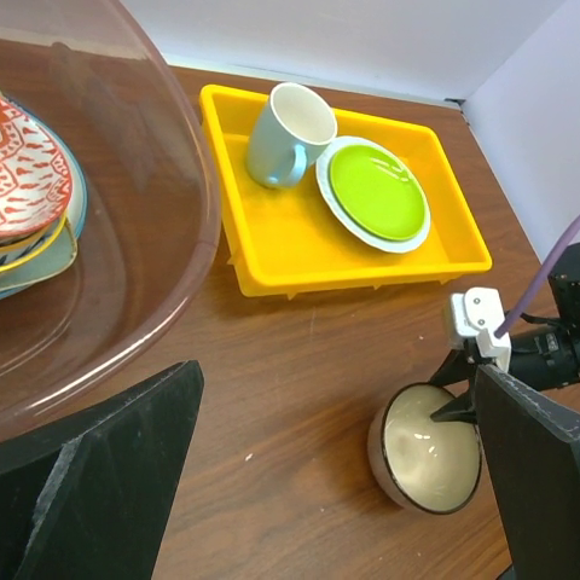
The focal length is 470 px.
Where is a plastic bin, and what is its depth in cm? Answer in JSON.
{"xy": [149, 242], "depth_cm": 46.7}
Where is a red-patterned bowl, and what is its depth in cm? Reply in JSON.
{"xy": [4, 163], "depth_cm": 31.4}
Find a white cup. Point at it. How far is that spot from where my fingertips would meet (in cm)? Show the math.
Where the fingertips would meet: at (335, 372), depth ≈ 14.8 cm
White cup: at (284, 133), depth ≈ 49.2 cm
Ahead = object depth - fingertip depth = 49.2 - 14.8 = 34.4 cm
Right of the fingertips ≈ -7.3 cm
Down from the fingertips ≈ -19.2 cm
Distance = √(ahead² + right² + down²) = √(34.4² + (-7.3)² + (-19.2)²) = 40.1 cm
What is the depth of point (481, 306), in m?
0.38
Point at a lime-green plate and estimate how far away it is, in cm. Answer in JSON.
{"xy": [378, 191], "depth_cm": 64.0}
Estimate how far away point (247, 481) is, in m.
0.42
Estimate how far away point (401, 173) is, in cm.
67.3
